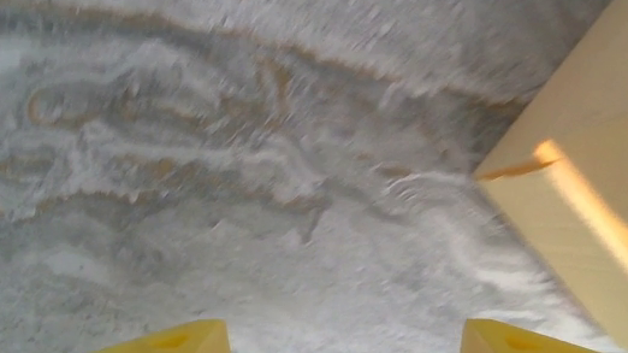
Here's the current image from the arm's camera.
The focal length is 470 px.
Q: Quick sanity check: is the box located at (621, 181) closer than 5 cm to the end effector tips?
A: No
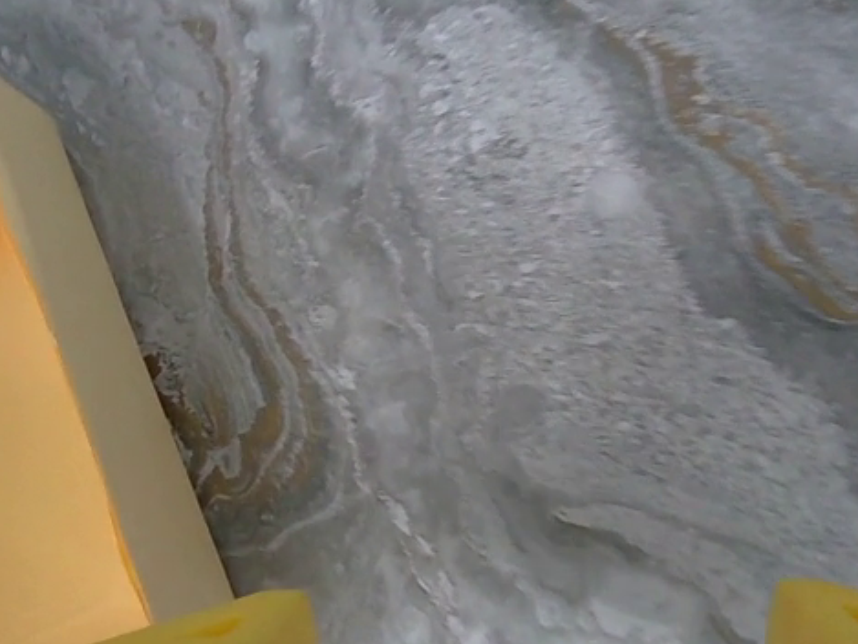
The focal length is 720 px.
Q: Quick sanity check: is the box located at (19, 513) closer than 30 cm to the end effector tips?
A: Yes
